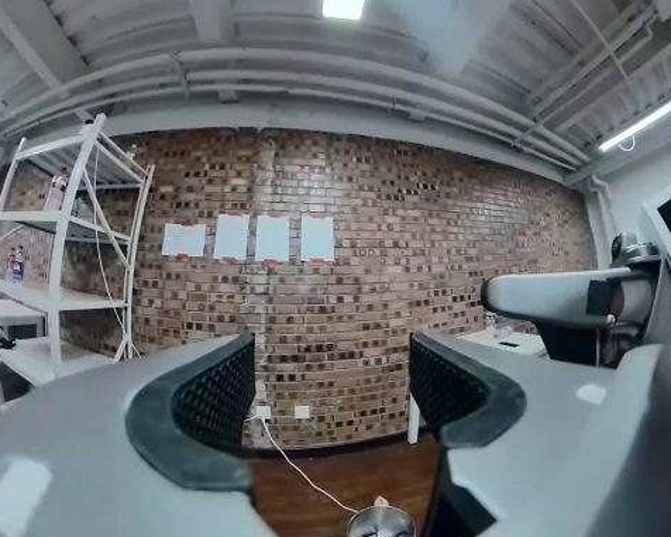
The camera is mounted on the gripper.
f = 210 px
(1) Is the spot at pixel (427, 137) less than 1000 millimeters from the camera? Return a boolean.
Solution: False
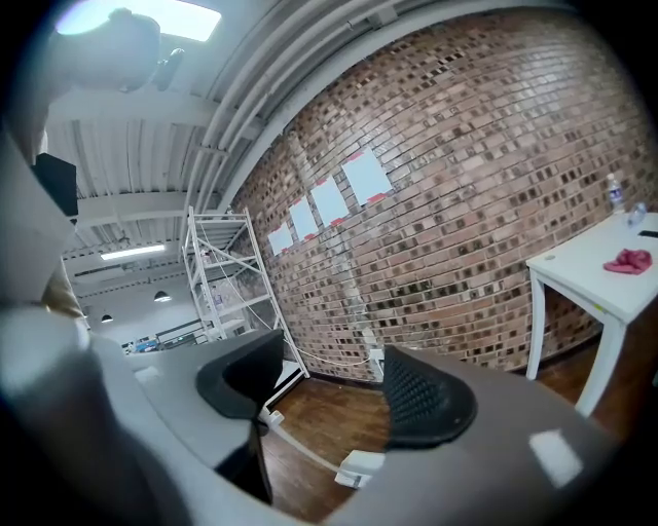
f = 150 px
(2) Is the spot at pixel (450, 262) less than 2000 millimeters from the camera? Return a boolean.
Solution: True
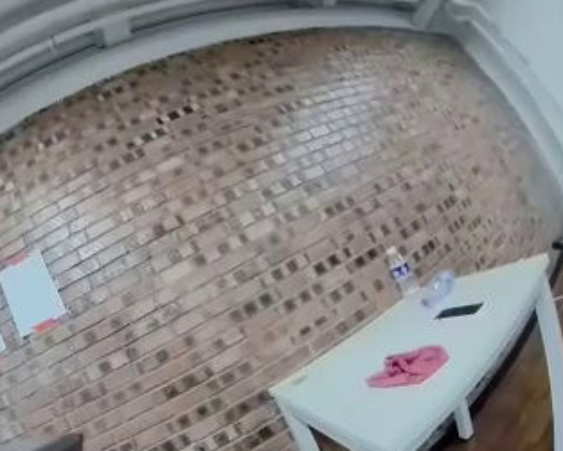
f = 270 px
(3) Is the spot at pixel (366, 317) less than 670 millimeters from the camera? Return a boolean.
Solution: False
